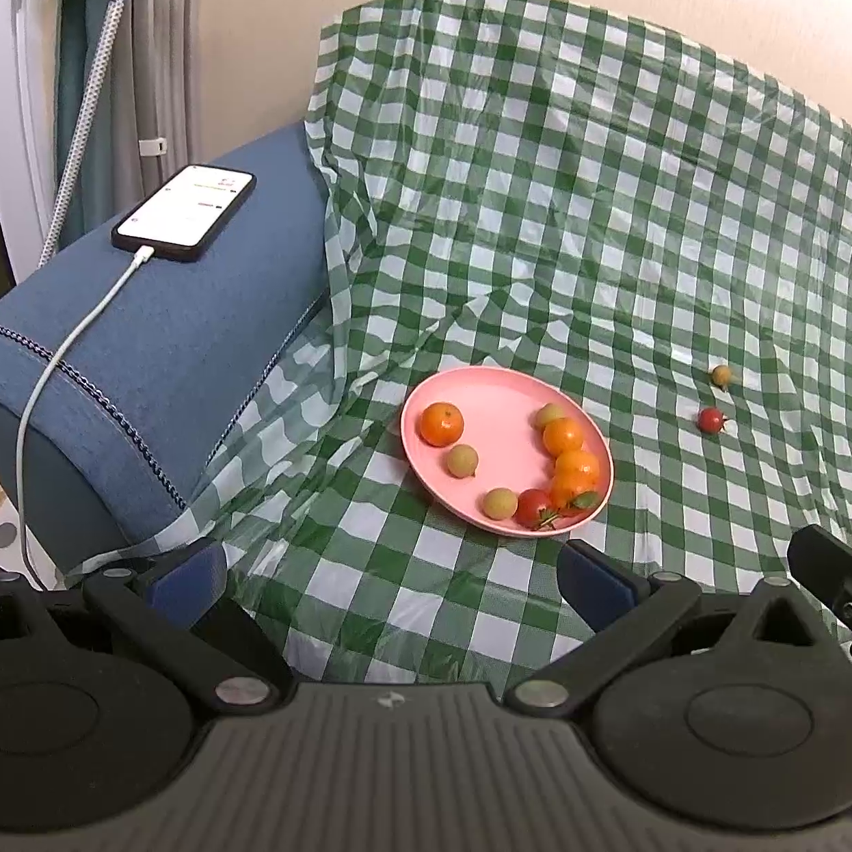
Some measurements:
Suppose the camera faces due south. Is the orange cherry tomato at (440,421) on the east or west side of the red cherry tomato at (710,421)?
East.
Which way would you flick the orange cherry tomato at (440,421), left or right from the camera's view, to widen its gap to the red cherry tomato at (710,421)?
Left.
